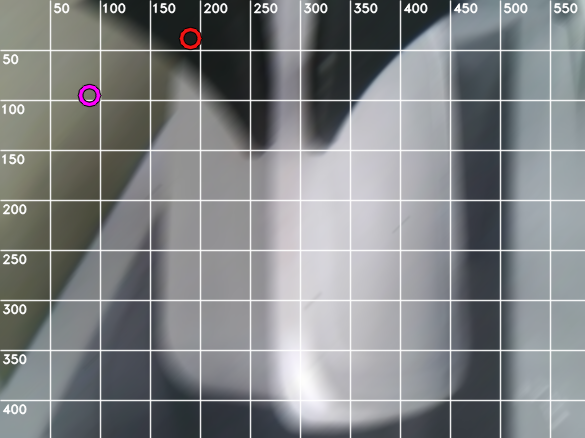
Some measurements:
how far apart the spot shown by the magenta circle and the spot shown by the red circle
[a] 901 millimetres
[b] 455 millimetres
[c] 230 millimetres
[c] 230 millimetres
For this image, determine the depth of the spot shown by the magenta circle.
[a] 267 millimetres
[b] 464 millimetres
[a] 267 millimetres
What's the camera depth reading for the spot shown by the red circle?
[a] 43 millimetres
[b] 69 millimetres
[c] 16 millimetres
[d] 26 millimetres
[b] 69 millimetres
